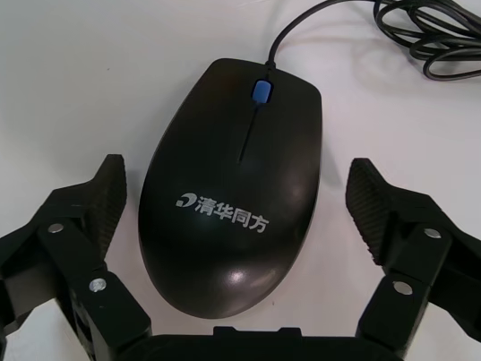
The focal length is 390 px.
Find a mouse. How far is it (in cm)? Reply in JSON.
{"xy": [233, 227], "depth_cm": 12.6}
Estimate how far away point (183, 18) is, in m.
0.23
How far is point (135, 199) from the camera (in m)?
0.17
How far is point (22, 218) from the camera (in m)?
0.17
